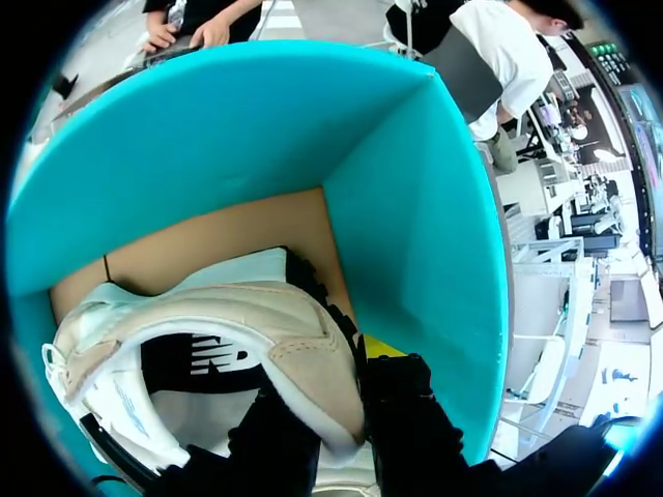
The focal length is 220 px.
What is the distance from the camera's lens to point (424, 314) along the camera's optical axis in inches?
3.90

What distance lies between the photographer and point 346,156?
12.1 cm

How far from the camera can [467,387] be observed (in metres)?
0.078

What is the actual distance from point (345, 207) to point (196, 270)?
0.397ft

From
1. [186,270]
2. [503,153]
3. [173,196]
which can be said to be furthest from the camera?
[503,153]

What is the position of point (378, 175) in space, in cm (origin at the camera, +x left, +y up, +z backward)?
(-1.5, 3.8, -10.0)

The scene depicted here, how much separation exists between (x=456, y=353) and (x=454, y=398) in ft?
0.109

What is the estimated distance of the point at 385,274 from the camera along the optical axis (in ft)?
0.403

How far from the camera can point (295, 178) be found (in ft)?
0.450

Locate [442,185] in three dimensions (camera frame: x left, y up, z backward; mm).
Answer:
(-34, 24, -69)

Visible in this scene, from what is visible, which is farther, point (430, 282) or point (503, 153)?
point (503, 153)

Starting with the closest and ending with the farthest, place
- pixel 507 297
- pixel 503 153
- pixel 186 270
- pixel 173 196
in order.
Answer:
pixel 507 297 → pixel 173 196 → pixel 186 270 → pixel 503 153

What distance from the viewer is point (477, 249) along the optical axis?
64 millimetres

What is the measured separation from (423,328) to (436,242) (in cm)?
4.8

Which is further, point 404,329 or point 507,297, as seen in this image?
point 404,329

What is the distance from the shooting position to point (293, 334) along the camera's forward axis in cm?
6.9

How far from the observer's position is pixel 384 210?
0.105 metres

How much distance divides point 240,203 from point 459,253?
0.489ft

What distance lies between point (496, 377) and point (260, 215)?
0.580 feet

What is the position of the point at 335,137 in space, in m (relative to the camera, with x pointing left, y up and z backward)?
(0.005, 0.056, -0.092)

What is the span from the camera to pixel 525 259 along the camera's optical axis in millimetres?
1323

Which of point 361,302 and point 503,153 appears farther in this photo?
point 503,153

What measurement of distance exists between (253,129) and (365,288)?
0.394ft
